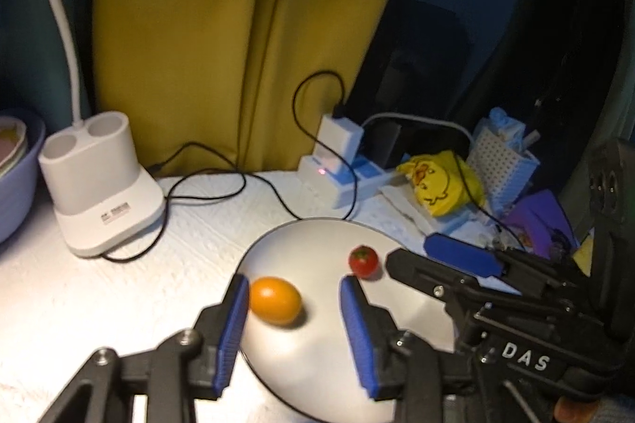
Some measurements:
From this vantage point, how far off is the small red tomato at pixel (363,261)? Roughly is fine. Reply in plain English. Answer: The small red tomato at pixel (363,261) sits 22 cm from the camera.
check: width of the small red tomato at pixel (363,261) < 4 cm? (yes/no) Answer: Yes
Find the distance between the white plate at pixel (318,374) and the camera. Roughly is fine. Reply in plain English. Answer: The camera depth at the white plate at pixel (318,374) is 17 cm.
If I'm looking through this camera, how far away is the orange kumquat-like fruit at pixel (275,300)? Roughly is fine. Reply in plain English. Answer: From the lens, the orange kumquat-like fruit at pixel (275,300) is about 17 cm away.
